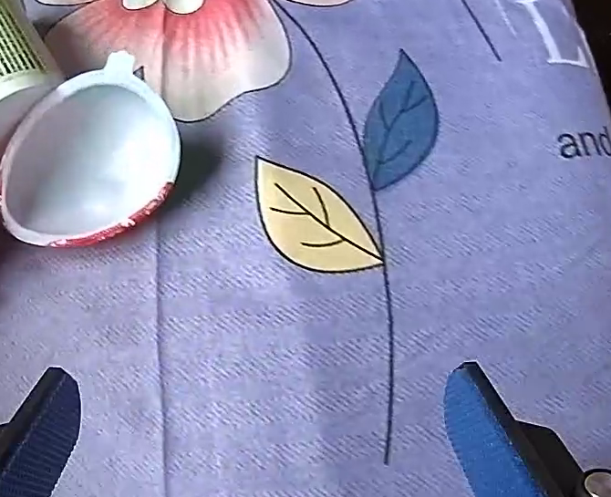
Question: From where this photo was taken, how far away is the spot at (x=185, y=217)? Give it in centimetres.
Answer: That's 19.4 cm.

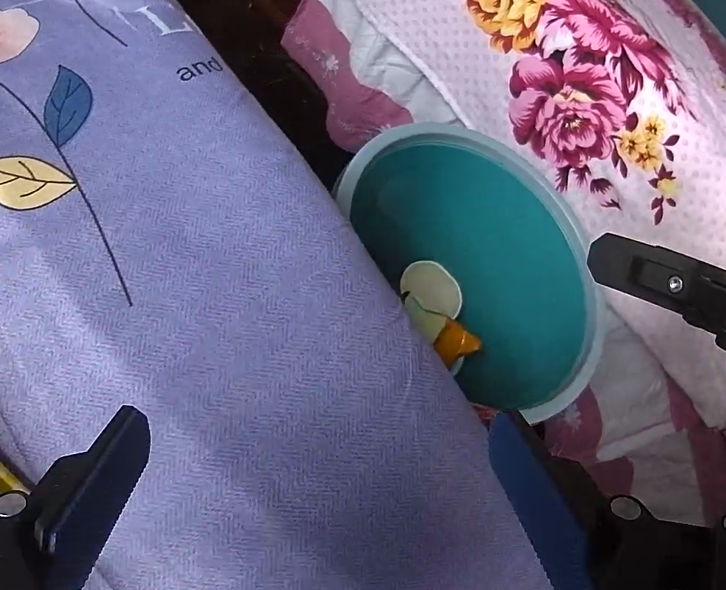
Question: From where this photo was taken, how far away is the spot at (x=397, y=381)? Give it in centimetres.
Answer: That's 18.8 cm.

